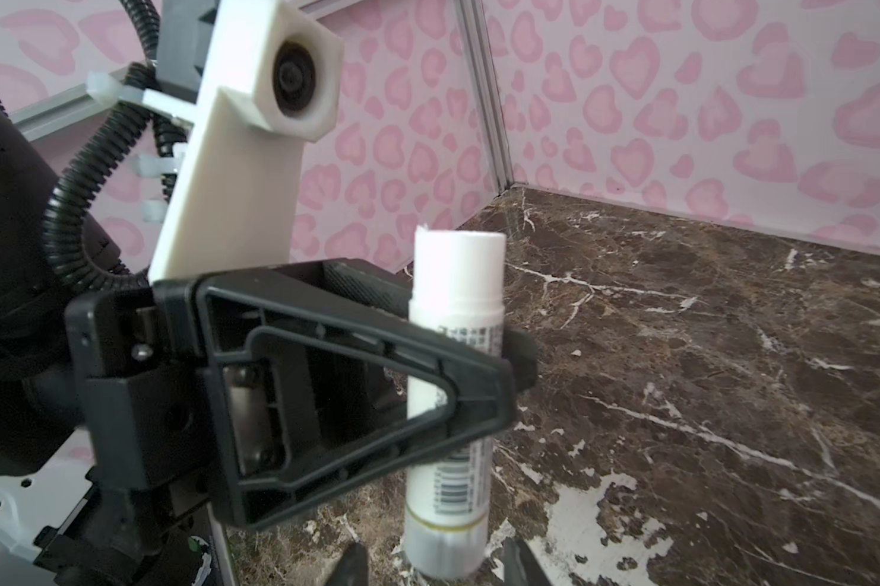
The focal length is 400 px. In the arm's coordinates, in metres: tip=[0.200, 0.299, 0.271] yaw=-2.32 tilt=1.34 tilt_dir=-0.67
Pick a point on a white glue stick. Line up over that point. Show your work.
White glue stick: at (457, 270)
Where the gripper would land: (452, 561)
Error right in the picture ≈ 0.021 m
Error up in the picture ≈ 0.041 m
Picture right, in the arm's axes = (cos(yaw), sin(yaw)) = (cos(-2.32), sin(-2.32)) = (-0.681, -0.732)
Picture up, in the arm's axes = (-sin(yaw), cos(yaw)) = (0.732, -0.681)
Move = error right × picture right + error up × picture up = 0.021 × (-0.681, -0.732) + 0.041 × (0.732, -0.681) = (0.016, -0.043) m
Target = tip + move = (0.200, 0.299) + (0.016, -0.043) = (0.216, 0.256) m
Length of the move = √(0.016² + (-0.043)²) = 0.046 m
Lined up to begin with (within 0.02 m)? 0.046 ≥ 0.02, so no
